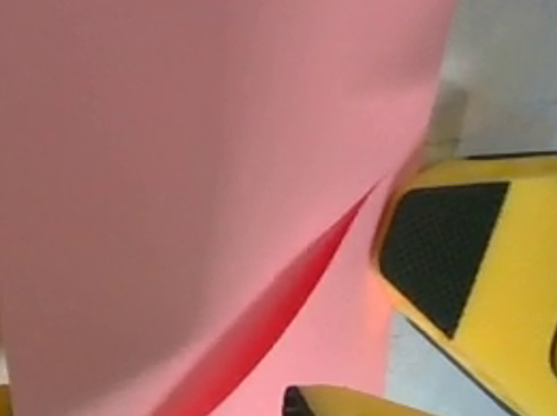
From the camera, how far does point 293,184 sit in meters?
0.121

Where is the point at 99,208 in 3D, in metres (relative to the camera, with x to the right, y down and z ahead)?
(-0.020, 0.000, 0.094)

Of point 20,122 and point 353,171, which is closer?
point 20,122

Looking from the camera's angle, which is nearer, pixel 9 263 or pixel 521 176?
pixel 9 263

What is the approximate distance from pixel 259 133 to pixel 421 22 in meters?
0.039

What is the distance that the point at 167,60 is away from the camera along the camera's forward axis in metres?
0.092

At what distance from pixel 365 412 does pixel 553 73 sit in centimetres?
13.3

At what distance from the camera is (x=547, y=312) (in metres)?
0.159

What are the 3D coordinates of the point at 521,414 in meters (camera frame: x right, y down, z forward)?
(0.043, 0.037, 0.164)

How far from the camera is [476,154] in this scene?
0.608ft

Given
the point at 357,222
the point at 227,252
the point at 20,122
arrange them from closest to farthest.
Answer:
the point at 20,122
the point at 227,252
the point at 357,222

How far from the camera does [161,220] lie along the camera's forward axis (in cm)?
10.2

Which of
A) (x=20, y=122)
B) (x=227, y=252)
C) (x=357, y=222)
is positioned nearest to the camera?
(x=20, y=122)

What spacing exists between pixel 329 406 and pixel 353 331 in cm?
7.0

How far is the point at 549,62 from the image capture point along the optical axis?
19.2 cm

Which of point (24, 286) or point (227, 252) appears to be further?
point (227, 252)

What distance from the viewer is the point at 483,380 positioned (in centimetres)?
15.9

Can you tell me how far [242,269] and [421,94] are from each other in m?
0.047

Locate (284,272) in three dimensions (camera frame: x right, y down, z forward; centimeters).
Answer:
(0.1, 0.9, 12.8)

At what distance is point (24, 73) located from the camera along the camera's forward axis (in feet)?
0.261

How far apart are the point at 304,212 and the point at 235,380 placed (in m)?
0.027

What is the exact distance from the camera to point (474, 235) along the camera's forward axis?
0.492ft

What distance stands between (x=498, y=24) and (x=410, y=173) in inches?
1.39
